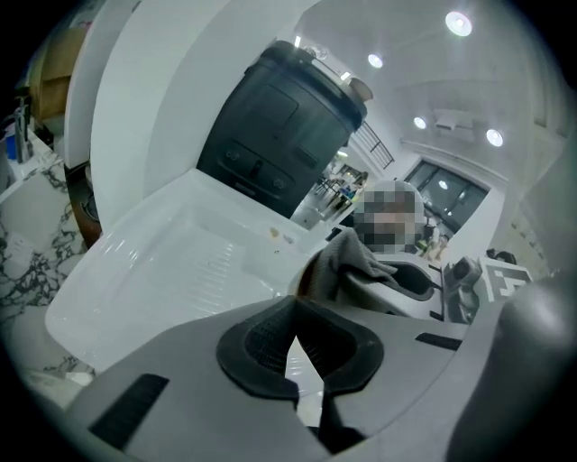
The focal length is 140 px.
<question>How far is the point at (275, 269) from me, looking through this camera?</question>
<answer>0.446 meters</answer>
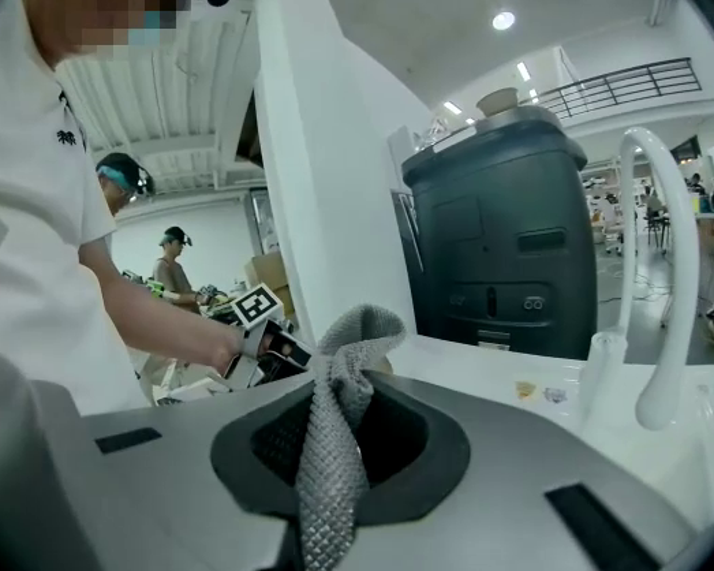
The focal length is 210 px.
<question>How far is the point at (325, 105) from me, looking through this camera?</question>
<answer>0.409 meters</answer>
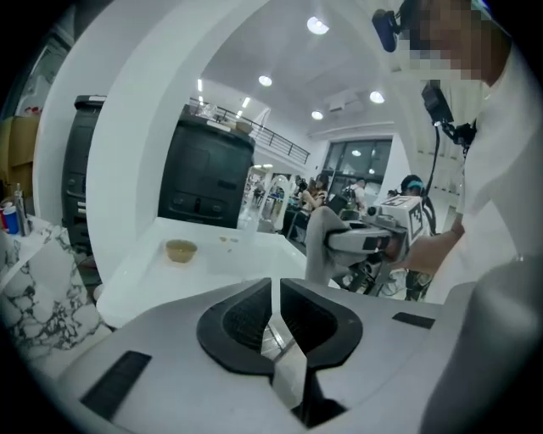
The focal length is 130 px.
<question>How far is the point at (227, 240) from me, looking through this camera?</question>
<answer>0.583 meters</answer>
